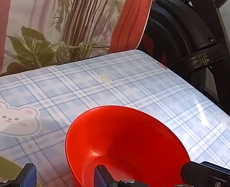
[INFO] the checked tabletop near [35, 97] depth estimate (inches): 11.6
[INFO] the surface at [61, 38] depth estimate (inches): 21.4
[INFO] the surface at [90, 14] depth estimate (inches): 21.8
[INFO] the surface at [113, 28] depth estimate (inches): 24.5
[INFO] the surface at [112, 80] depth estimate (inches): 15.0
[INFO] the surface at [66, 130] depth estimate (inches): 10.6
